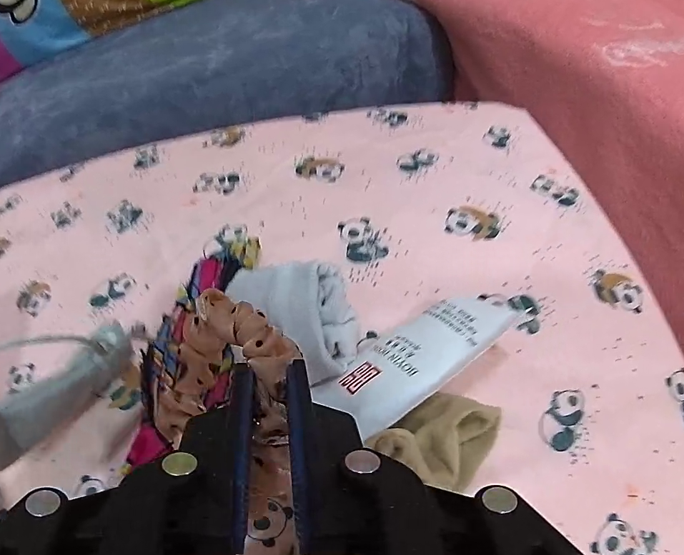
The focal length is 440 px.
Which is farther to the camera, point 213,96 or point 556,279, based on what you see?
point 213,96

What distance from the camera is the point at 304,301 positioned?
185mm

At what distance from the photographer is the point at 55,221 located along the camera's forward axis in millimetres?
314

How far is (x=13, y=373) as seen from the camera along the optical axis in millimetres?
219

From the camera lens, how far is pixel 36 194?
0.347m

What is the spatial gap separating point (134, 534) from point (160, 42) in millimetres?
734

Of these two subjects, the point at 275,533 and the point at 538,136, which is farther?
the point at 538,136

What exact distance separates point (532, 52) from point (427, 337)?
1.341 feet

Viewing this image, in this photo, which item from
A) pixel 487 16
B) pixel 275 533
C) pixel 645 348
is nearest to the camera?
pixel 275 533

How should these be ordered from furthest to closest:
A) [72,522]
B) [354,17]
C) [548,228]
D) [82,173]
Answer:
[354,17], [82,173], [548,228], [72,522]

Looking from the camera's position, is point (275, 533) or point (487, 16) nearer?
point (275, 533)

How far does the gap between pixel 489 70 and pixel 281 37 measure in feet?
0.938

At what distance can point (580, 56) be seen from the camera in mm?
365

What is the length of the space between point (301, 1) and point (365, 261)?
23.88 inches

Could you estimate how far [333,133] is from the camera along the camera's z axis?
1.142 feet

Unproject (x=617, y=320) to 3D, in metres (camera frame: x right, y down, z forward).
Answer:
(0.159, 0.024, 0.217)

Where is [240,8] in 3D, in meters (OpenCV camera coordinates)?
(-0.165, -0.484, 0.675)

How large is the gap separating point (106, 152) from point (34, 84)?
30.4 cm

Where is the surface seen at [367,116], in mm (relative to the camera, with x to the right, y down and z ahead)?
(24, -136, 362)

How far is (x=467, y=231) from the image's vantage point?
0.878 ft

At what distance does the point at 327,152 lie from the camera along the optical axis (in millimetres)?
329

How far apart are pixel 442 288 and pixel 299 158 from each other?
0.510 feet

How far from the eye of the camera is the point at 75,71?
0.563 metres
